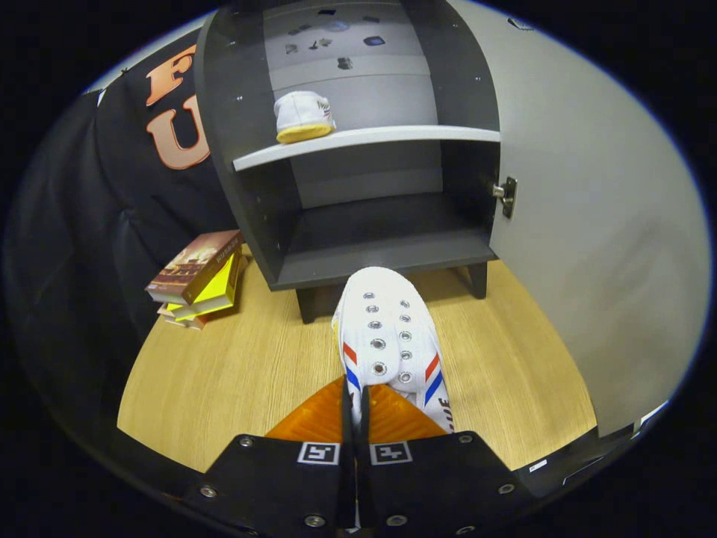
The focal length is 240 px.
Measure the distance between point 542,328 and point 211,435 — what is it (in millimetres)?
591

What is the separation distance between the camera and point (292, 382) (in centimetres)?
32.4

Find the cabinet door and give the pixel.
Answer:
(597, 224)

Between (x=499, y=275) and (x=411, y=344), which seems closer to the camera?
(x=411, y=344)

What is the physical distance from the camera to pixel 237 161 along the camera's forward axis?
0.749 feet

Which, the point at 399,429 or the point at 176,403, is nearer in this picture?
the point at 399,429

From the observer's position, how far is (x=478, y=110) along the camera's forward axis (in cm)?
26.7

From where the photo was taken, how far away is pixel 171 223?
2.139ft

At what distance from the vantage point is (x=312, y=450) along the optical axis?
0.197ft

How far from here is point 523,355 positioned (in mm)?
301

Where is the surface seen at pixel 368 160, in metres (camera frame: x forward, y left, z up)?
(0.500, -0.023, 0.280)

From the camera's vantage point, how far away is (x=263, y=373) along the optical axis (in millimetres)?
340

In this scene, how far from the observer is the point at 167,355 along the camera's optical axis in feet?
1.228

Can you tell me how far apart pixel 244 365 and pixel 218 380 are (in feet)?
0.204

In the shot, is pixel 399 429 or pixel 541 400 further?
pixel 541 400

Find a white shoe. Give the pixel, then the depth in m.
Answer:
[390, 344], 0.142 m

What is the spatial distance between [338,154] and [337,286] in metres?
0.333

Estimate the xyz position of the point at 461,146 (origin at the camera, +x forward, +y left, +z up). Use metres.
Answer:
(0.368, -0.187, 0.259)

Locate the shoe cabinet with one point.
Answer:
(350, 143)

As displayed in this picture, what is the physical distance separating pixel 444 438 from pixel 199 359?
1.543 feet

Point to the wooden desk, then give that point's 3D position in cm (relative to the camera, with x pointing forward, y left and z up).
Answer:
[231, 373], at (33.9, 21.7, -20.2)
